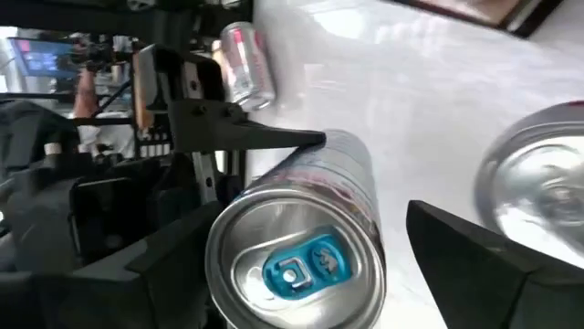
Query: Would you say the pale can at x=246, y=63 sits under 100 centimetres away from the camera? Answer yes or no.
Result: Yes
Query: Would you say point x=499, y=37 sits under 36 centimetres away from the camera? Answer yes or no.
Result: Yes
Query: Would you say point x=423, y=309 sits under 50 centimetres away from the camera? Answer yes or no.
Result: Yes
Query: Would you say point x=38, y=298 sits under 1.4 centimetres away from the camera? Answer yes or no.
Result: No
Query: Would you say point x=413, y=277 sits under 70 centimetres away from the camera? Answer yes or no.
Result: Yes
